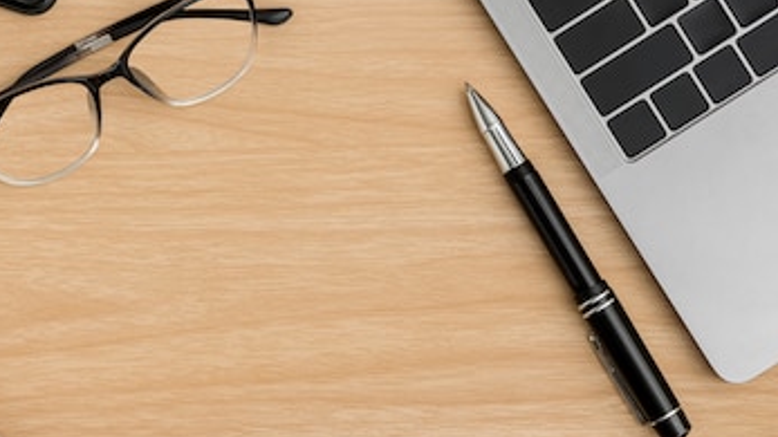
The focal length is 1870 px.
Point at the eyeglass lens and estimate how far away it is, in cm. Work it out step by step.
Location: (196, 50)
Edges: (142, 86), (252, 16)
Apparent span = √((252 - 142)² + (86 - 16)²) = 130 px
Actual span ≈ 4.8 cm
Depth = focal length · actual span / apparent span = 1870 · 4.8 / 130 = 69.0 cm
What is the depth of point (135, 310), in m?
0.689
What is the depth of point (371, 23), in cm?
69.3
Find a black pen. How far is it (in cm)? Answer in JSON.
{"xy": [586, 283], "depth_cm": 68.2}
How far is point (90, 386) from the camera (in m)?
0.688
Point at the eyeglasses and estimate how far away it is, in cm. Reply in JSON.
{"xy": [153, 66], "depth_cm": 69.1}
